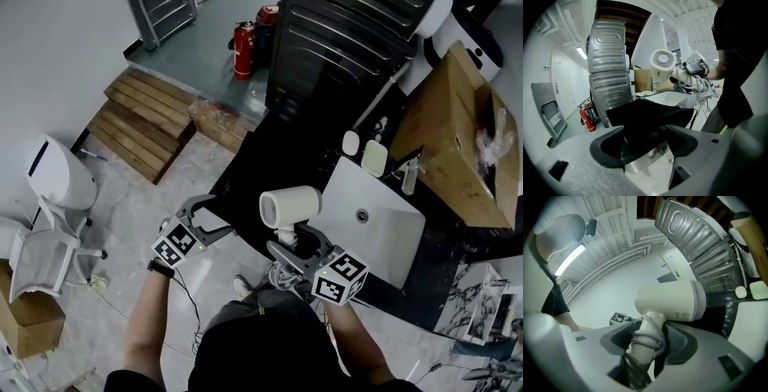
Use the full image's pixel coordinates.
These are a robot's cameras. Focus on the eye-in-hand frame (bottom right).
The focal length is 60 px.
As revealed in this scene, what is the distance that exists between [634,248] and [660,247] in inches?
53.40

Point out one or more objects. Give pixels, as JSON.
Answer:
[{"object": "grey cord", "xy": [647, 343]}]

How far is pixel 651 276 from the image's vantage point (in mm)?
2049

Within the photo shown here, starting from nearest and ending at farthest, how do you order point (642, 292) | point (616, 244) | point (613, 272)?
point (642, 292)
point (616, 244)
point (613, 272)

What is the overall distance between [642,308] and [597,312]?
101.94 inches

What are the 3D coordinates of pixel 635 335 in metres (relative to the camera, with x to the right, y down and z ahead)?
(-0.018, 0.066, 0.077)

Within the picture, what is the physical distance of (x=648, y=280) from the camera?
6.629 feet

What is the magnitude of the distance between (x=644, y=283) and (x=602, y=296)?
1.648 m

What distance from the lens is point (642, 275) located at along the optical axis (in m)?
2.014

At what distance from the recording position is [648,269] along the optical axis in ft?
6.768

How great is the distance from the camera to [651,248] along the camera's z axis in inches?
83.41

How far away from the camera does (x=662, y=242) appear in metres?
2.005

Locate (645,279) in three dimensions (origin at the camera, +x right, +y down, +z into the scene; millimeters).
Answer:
(-71, -461, 2010)

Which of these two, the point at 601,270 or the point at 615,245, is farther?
the point at 601,270

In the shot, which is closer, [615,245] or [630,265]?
[615,245]

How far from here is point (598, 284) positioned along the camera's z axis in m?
1.823

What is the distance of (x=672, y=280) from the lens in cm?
190.6

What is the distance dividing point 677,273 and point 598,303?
3.346 meters
